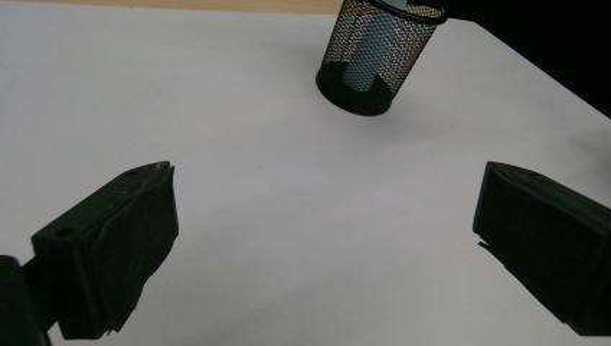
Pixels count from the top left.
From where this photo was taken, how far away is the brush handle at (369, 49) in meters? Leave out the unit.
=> 0.255
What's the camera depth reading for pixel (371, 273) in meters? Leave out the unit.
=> 0.196
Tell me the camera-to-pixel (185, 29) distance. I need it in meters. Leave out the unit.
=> 0.312
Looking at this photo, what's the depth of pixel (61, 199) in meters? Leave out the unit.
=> 0.171
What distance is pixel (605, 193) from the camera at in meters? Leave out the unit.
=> 0.336
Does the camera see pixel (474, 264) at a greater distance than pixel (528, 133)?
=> no
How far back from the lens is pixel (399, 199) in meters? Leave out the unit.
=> 0.244
